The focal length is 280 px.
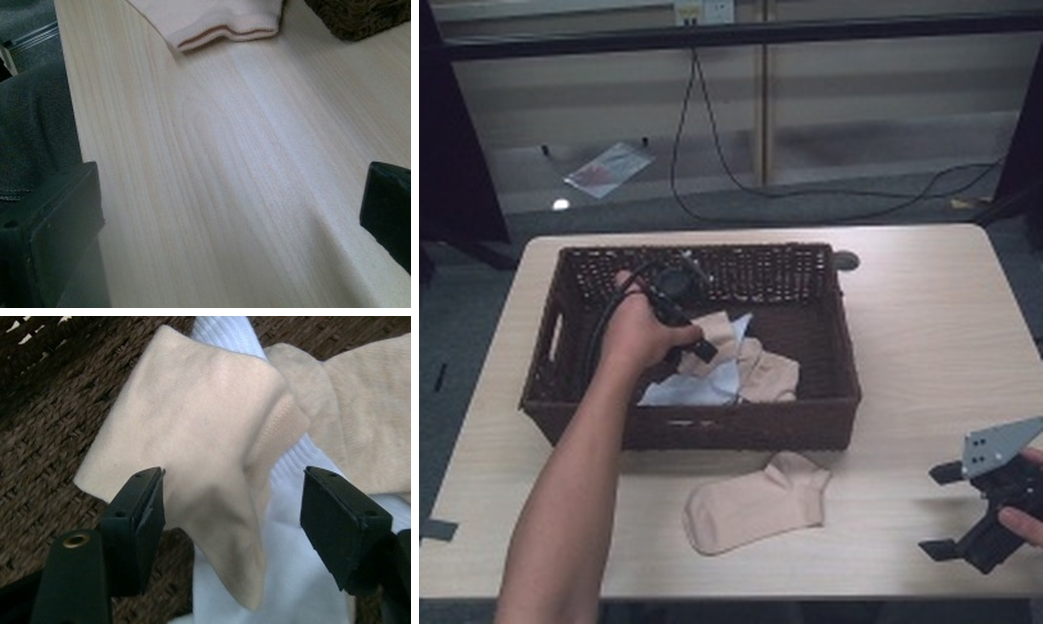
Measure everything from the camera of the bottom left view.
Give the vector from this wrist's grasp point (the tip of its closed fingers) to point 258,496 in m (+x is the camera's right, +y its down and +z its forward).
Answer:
(0.015, 0.005, 0.020)

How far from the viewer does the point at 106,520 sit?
0.066 m

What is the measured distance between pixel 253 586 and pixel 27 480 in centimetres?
13.0

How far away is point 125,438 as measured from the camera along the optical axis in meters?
0.116

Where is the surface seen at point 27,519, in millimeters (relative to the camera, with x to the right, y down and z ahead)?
(-96, 27, 149)

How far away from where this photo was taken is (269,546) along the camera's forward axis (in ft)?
0.468

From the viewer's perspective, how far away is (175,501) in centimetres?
10.4

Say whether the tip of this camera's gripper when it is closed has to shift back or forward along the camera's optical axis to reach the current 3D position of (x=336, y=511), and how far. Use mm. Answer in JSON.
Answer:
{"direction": "back", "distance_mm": 36}

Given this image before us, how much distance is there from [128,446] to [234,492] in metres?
0.048

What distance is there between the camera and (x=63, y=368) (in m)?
0.160

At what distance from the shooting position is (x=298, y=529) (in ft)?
0.479

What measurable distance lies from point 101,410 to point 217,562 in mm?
108

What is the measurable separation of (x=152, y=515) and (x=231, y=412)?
5.1 centimetres

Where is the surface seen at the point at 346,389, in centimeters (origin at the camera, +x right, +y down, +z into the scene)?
(7.4, -4.2, 14.5)

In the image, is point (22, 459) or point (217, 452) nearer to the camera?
point (217, 452)

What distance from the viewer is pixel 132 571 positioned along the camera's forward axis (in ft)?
0.227

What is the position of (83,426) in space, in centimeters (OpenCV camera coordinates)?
(-6.9, -2.4, 15.8)

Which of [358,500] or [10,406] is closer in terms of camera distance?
[358,500]

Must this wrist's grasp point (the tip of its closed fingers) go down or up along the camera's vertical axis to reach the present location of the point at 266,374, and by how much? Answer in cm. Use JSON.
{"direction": "up", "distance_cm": 4.5}

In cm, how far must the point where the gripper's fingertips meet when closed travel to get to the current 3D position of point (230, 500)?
1.1

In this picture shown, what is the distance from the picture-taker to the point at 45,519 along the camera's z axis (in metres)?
0.151

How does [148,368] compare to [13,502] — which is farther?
[13,502]

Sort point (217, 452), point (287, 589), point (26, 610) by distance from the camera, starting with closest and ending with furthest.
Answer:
point (26, 610) < point (217, 452) < point (287, 589)

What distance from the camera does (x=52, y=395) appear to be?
0.517 ft

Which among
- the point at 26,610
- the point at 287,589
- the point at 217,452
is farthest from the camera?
the point at 287,589

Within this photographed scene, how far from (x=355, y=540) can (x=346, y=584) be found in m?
0.014

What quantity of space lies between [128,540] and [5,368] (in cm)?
14.4
